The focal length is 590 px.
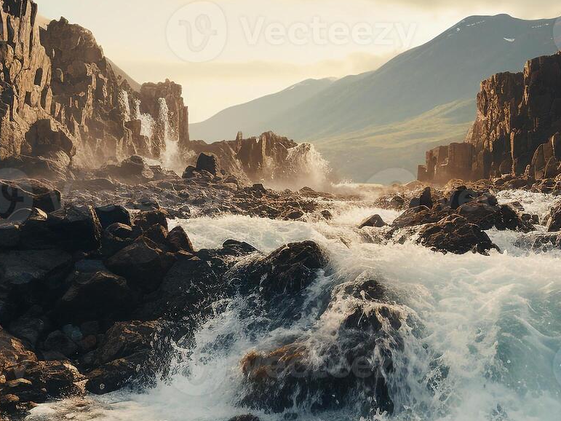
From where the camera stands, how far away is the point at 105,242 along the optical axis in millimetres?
25848

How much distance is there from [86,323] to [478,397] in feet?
46.6

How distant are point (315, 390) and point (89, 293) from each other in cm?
995

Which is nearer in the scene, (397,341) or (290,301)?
(397,341)

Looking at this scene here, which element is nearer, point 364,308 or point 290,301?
point 364,308

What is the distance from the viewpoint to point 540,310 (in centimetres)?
1904

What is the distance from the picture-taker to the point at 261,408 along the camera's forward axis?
56.7 ft

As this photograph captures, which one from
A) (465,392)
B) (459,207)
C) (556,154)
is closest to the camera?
(465,392)

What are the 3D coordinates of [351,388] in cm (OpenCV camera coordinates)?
(211, 517, 1674)

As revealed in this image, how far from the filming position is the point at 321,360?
57.1ft

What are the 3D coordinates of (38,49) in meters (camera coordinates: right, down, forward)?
(-29.39, -19.69, 75.62)

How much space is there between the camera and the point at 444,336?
18339mm

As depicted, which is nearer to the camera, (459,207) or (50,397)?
(50,397)

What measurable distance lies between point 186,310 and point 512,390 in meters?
12.3

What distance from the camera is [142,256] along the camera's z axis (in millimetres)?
24301

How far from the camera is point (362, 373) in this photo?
16908mm

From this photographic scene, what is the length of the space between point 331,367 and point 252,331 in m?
5.00

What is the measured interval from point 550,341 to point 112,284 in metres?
15.7

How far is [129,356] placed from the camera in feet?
66.7

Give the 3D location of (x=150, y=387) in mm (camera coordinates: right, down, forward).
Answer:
(-4152, 5753, 19401)

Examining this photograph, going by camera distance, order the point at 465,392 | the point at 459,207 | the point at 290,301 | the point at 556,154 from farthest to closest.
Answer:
the point at 556,154, the point at 459,207, the point at 290,301, the point at 465,392

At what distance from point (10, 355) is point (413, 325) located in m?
12.8

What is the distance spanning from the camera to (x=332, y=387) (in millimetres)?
16847
